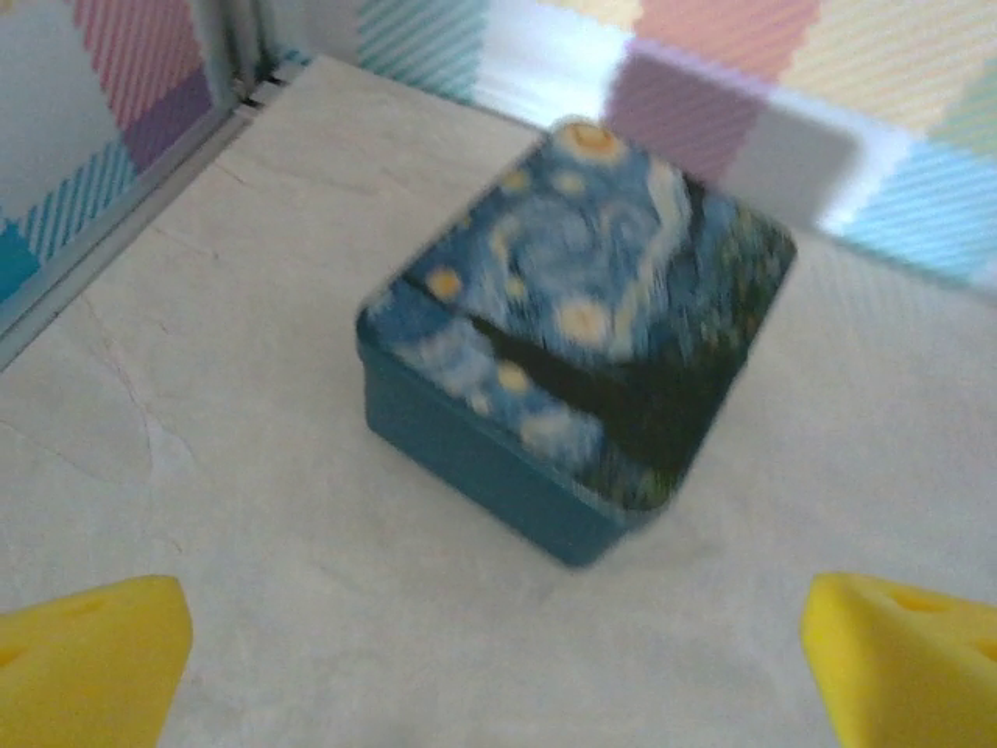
[request] What is the depth gap between the gripper fingertips and the blue swirly-sky box located at (x=577, y=335), along the approach direction only?
1: 0.308 meters 2: 0.145 meters
[reply] 2
[request] Camera view: the blue swirly-sky box located at (x=577, y=335) left or right of the gripper?
1: right 2: left
[reply] 1
